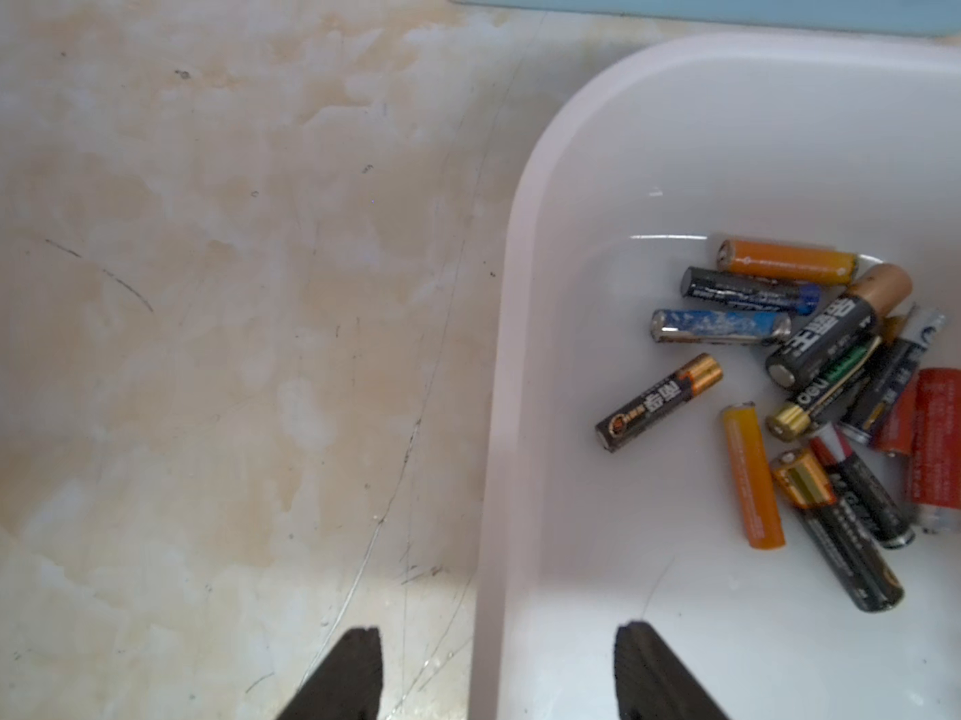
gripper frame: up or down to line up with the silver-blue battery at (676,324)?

You'd move up.

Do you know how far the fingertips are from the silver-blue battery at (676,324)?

4.4 inches from the fingertips.

